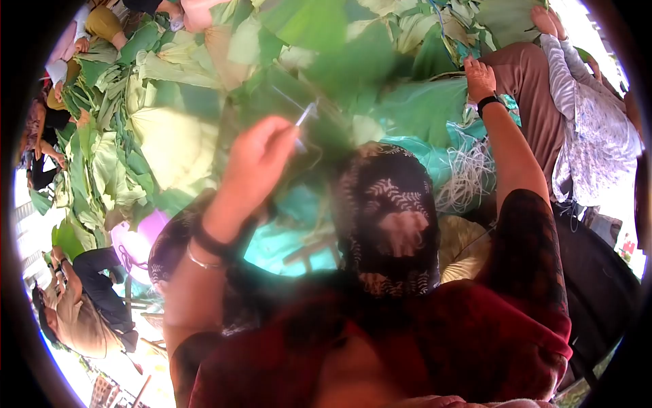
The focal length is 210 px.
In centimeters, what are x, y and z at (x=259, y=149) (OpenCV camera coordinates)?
(-8.3, -5.9, 21.8)

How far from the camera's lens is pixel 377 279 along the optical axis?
26.4 cm

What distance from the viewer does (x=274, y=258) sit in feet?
2.559

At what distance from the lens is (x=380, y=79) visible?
559 millimetres

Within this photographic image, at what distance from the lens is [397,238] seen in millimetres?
221

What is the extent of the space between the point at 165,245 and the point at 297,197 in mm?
461

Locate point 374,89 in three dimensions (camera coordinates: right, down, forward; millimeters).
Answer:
(127, -358, 580)

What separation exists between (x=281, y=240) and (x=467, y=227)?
665mm

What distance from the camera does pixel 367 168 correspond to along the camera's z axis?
215 millimetres

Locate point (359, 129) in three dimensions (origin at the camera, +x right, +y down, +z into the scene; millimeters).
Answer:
(84, -239, 646)

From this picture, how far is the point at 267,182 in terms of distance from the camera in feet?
0.706

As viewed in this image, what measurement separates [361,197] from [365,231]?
0.041 meters

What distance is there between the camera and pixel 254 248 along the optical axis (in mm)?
773

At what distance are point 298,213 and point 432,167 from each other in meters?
0.503

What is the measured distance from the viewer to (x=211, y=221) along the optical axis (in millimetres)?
203

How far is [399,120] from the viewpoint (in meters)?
0.658
